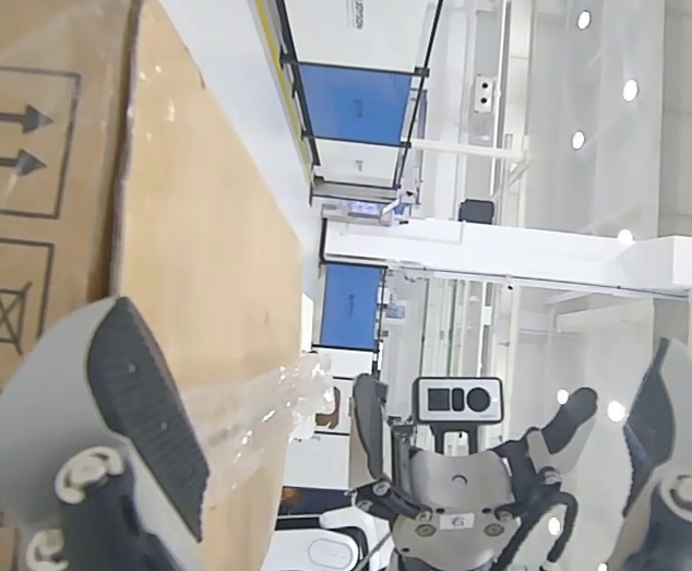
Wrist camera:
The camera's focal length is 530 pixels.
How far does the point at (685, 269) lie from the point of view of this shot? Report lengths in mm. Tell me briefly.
Measured from the camera, the point at (685, 269) is 4749 mm away.
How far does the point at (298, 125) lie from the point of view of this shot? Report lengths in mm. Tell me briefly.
Measured from the camera, the point at (298, 125) is 5148 mm away.
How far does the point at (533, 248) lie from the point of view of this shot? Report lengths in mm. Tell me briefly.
Measured from the camera, the point at (533, 248) is 5425 mm away.
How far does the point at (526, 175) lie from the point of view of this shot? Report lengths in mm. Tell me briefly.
Measured from the camera, the point at (526, 175) is 6788 mm away.
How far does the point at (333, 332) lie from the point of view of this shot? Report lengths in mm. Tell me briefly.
Measured from the camera, the point at (333, 332) is 6494 mm away.
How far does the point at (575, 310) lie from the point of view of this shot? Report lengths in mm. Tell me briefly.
Measured from the camera, the point at (575, 310) is 6472 mm away.
